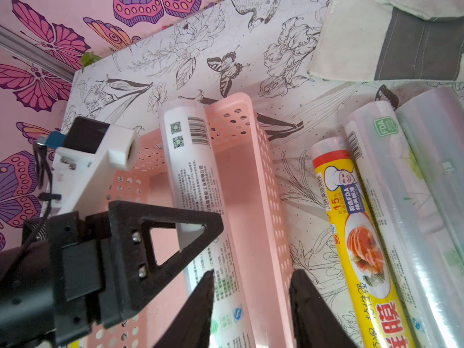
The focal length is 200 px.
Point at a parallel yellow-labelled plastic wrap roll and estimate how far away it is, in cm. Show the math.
Position in the image: (379, 311)
Edge pixels: (338, 253), (379, 239)
Size in the image = √((379 - 338)² + (253 - 239)²) = 43 px
Real size ≈ 3.9 cm
Depth = focal length × real size / size in the image = 200 × 3.9 / 43 = 18.1 cm
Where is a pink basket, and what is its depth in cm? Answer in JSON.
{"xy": [239, 139], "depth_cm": 28.8}
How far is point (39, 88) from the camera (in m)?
0.566
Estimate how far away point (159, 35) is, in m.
0.453
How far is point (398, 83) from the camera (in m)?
0.234
